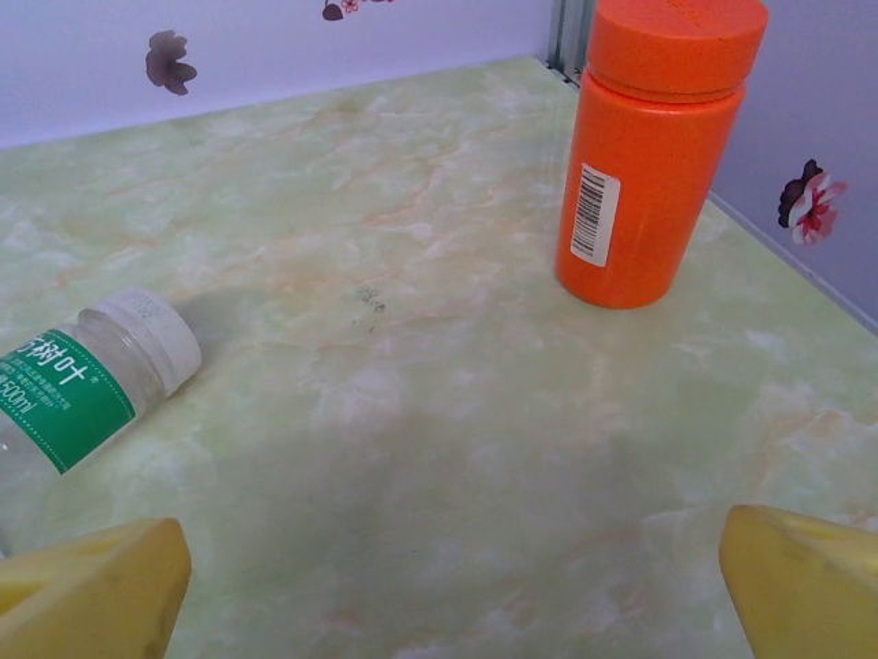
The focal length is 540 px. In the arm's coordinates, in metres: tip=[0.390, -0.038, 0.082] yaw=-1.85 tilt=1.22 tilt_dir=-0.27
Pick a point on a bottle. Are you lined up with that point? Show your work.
Bottle: at (668, 67)
Spot straight below the gripper: (462, 650)
Offset right in the picture ~ 0.065 m
Offset up in the picture ~ 0.121 m
Picture right, in the arm's axes = (cos(yaw), sin(yaw)) = (cos(-1.85), sin(-1.85)) = (-0.276, -0.961)
Picture up, in the arm's axes = (-sin(yaw), cos(yaw)) = (0.961, -0.276)
Move = offset right * picture right + offset up * picture up = 0.065 * (-0.276, -0.961) + 0.121 * (0.961, -0.276) = (0.098, -0.096) m
New position = tip + move = (0.390, -0.038) + (0.098, -0.096) = (0.488, -0.134) m
Distance to move = sqrt(0.098**2 + (-0.096)**2) = 0.137 m
Lined up (within 0.02 m)? 0.137 >= 0.02, so no
